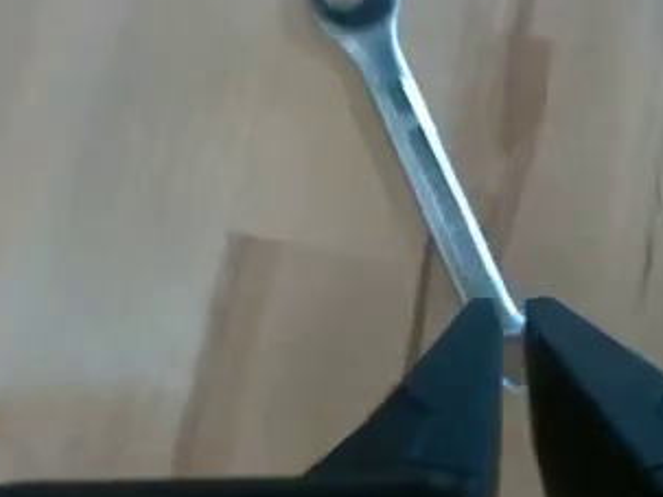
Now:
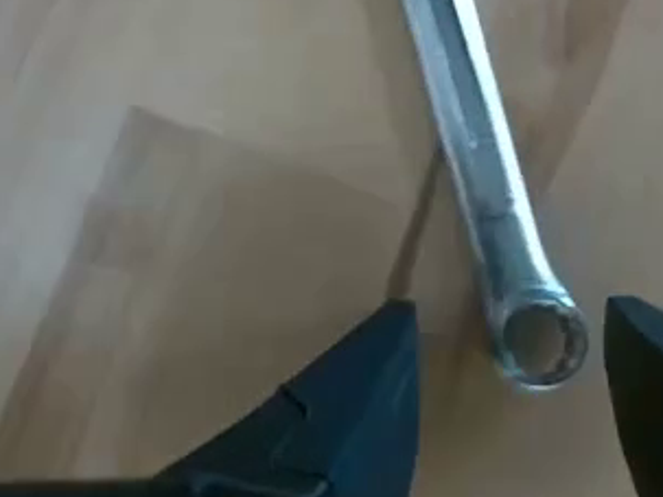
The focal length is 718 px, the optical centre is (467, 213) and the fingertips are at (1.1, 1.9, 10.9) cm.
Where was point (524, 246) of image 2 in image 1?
[495, 293]
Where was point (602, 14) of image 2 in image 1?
[528, 116]
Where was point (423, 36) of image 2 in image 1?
[409, 165]
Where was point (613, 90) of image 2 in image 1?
[544, 168]
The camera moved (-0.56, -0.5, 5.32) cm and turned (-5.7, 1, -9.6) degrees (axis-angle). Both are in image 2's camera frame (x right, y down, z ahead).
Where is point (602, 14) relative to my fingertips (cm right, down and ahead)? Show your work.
Same point in image 1: (528, 116)
Lens distortion: small
Without the rotation = (528, 116) rotated by (5.7, -1, 9.6) degrees = (538, 53)
Disparity in x = 538 - 602 = -64 px
Pixels from centre = 538 - 467 = 71 px
Depth = (focal length * move right - pixels from centre * move ahead) / disparity = (718 * (-0.56) - 71 * 5.32) / (-64) = (-402.08 - 377.72) / (-64) = -779.8 / (-64) = 12.2 cm
Right of the camera = (x - centre x) * depth / focal length = (602 - 467) * 12.2 / 718 = 2.3 cm
Down from the camera = (y - centre y) * depth / focal length = (14 - 213) * 12.2 / 718 = -3.4 cm
From the fingertips = (right, down, depth) - fingertips = (2.3, -3.4, 12.2) - (1.1, 1.9, 10.9) = (1.2, -5.3, 1.3) cm
Is that point where the fingertips would close? no
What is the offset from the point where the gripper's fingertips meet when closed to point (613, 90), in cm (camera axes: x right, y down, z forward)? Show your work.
Same point in image 1: (544, 168)
Lens distortion: small
Without the rotation = (544, 168) rotated by (5.7, -1, 9.6) degrees = (545, 109)
Disparity in x = 545 - 613 = -68 px
Pixels from centre = 545 - 467 = 78 px
Depth = (focal length * move right - pixels from centre * move ahead) / disparity = (718 * (-0.56) - 78 * 5.32) / (-68) = (-402.08 - 414.96) / (-68) = -817.04 / (-68) = 12.0 cm
Right of the camera = (x - centre x) * depth / focal length = (613 - 467) * 12.0 / 718 = 2.4 cm
Down from the camera = (y - centre y) * depth / focal length = (90 - 213) * 12.0 / 718 = -2.1 cm
From the fingertips = (right, down, depth) - fingertips = (2.4, -2.1, 12.0) - (1.1, 1.9, 10.9) = (1.3, -4.0, 1.1) cm
Is that point where the fingertips would close? no
